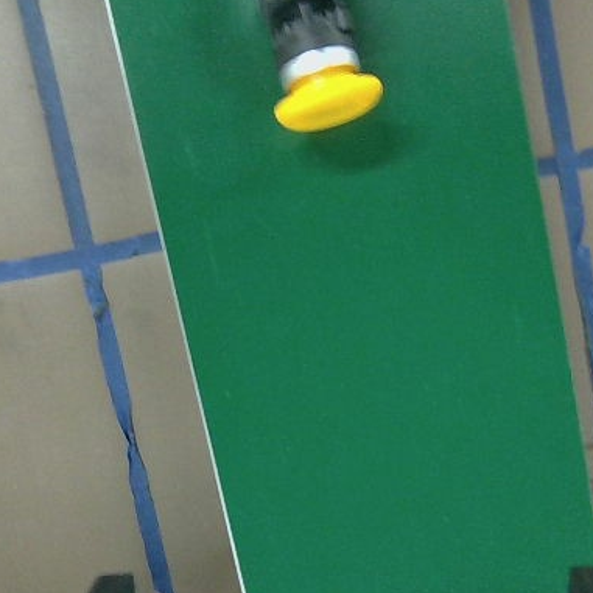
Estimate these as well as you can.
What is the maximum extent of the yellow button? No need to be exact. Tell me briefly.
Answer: Roughly 37 mm at its longest.
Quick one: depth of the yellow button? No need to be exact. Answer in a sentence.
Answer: I'd say 244 mm.
